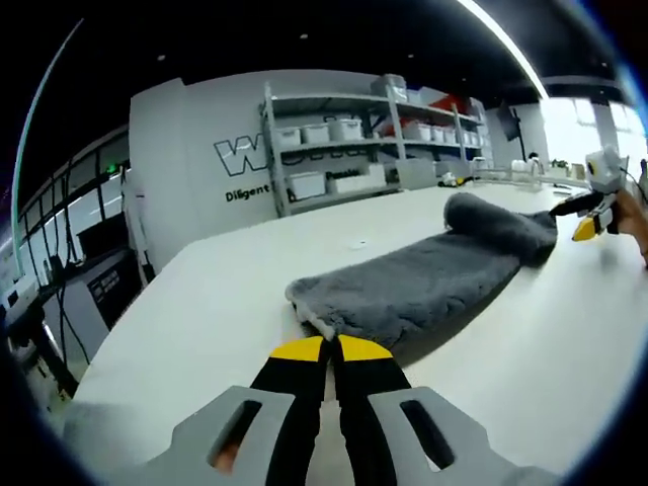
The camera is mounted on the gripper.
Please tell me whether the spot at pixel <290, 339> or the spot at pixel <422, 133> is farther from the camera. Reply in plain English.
Farther: the spot at pixel <422, 133>
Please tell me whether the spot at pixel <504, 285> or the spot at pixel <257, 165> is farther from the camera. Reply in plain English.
Farther: the spot at pixel <257, 165>
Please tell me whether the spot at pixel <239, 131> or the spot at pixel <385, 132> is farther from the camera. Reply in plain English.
Farther: the spot at pixel <385, 132>
